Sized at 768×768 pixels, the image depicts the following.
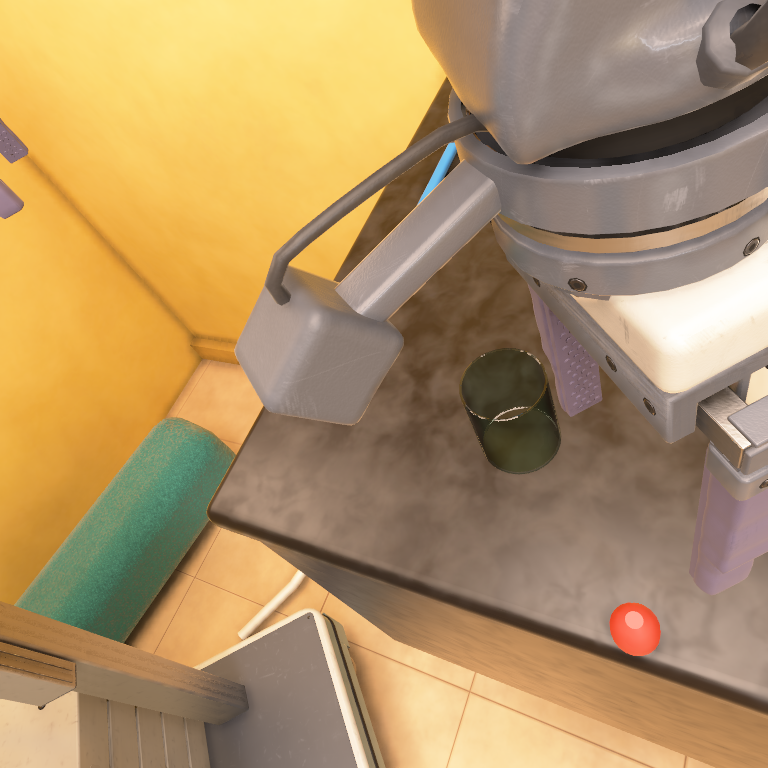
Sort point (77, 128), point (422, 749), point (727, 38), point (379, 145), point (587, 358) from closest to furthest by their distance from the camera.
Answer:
1. point (727, 38)
2. point (587, 358)
3. point (379, 145)
4. point (422, 749)
5. point (77, 128)

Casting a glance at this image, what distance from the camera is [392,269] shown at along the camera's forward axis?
118 mm

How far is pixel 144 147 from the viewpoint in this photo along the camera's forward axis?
148.7 centimetres

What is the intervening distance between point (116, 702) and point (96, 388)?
116.2 cm

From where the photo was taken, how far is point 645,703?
609mm

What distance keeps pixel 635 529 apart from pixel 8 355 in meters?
1.827

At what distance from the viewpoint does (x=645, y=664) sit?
0.435 meters

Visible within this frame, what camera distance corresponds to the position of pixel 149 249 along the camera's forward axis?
75.35 inches

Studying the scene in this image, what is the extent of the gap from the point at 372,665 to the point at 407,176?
120.2cm

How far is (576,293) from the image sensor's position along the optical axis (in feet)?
0.433

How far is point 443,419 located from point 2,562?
1.797 meters

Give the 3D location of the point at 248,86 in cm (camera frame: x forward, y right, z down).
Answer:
(119.5, -26.8, -58.9)

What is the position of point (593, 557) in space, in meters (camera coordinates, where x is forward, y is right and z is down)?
(0.483, 0.168, 0.139)

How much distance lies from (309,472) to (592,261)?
0.533m

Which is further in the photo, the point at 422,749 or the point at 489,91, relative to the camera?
the point at 422,749

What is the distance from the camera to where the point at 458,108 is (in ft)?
0.403

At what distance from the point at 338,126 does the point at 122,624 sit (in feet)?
4.777

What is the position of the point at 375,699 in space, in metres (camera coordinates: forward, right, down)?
(1.471, -0.021, 0.768)

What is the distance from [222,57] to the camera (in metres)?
1.160

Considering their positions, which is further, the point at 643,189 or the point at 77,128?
the point at 77,128

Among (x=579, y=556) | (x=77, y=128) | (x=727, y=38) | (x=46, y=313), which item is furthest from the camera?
(x=46, y=313)

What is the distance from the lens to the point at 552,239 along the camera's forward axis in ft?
0.391

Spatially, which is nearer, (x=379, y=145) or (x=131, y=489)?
(x=379, y=145)
